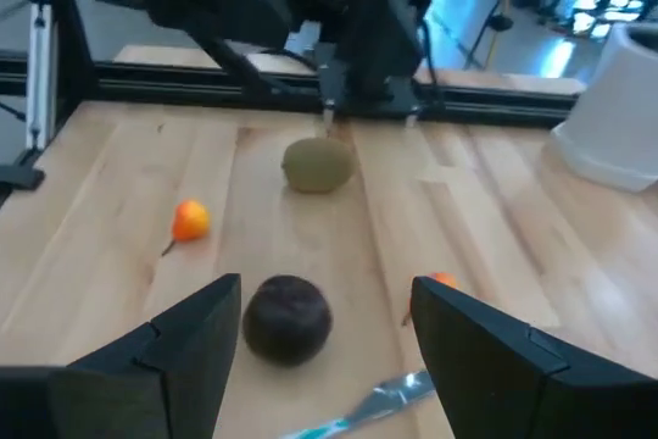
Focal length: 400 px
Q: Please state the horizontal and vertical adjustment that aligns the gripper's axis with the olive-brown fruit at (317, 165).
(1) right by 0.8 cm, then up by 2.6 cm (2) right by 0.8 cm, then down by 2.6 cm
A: 2
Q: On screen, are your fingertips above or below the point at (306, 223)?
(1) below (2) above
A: 1
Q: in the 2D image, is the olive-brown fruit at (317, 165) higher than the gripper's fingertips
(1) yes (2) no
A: 1
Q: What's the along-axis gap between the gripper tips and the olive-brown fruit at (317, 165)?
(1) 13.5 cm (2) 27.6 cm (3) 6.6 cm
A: 2
